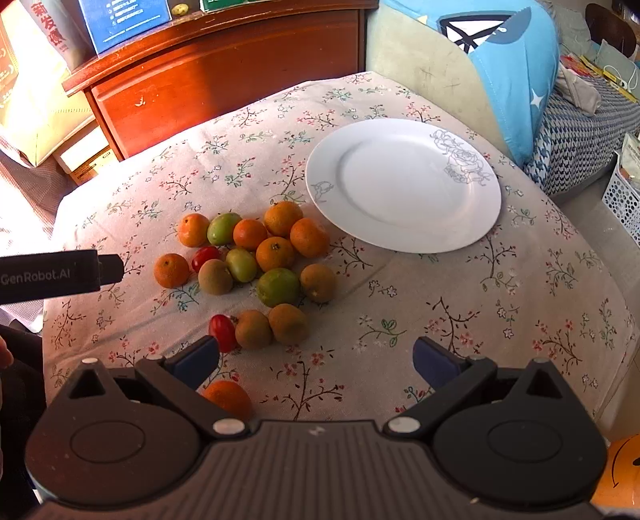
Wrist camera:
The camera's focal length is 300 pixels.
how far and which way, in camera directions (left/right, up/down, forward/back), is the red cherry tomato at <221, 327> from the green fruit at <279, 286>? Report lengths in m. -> left by 0.042 m, down by 0.030 m, back by 0.007 m
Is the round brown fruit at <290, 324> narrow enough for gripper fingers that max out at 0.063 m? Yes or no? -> yes
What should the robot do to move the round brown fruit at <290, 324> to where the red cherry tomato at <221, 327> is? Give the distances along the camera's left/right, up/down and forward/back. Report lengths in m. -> left by 0.051 m, down by 0.005 m, forward by 0.006 m
